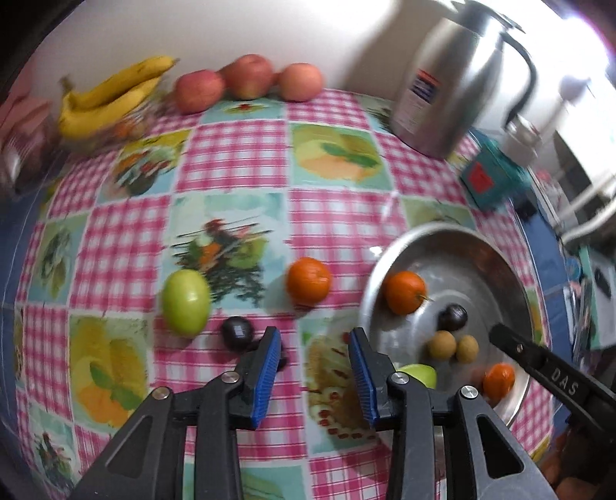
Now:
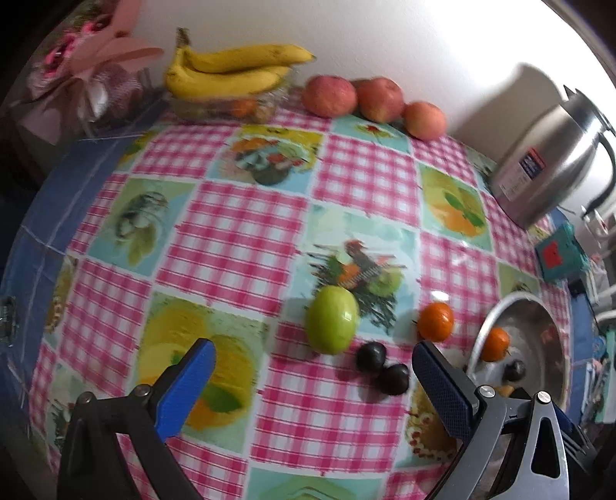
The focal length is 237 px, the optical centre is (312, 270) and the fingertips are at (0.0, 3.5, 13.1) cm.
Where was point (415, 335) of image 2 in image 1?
[291, 301]
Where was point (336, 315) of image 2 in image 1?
[178, 298]
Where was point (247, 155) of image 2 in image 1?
[124, 173]
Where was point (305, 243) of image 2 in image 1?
[169, 237]
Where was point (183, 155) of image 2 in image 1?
[79, 190]
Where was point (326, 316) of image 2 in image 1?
[171, 301]
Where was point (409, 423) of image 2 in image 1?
[310, 401]
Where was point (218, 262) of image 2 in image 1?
[107, 275]
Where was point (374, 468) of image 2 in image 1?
[286, 455]
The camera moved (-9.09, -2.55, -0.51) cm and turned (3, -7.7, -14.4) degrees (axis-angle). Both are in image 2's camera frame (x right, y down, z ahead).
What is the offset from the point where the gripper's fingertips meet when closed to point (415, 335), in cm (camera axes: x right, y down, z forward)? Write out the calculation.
Same point in image 1: (291, 301)
Lens distortion: too large to triangulate
Depth by eye ≈ 19.4 cm
Right of the camera ≈ 9.4 cm
Down from the camera ≈ 5.9 cm
Offset = (right, down, depth) − fingertips = (9.4, 5.9, 19.4) − (0.0, 3.5, 13.1) = (9.4, 2.4, 6.3) cm
Between the fingers? no
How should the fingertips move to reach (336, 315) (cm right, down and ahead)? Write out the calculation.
Same point in image 1: (178, 298)
Lens distortion: too large to triangulate
Depth by eye ≈ 15.8 cm
Right of the camera = (x − centre x) × depth / focal length = (336 − 312) × 15.8 / 237 = 1.6 cm
Down from the camera = (y − centre y) × depth / focal length = (315 − 270) × 15.8 / 237 = 3.0 cm
Offset = (right, down, depth) − fingertips = (1.6, 3.0, 15.8) − (0.0, 3.5, 13.1) = (1.6, -0.5, 2.7) cm
Between the fingers? no
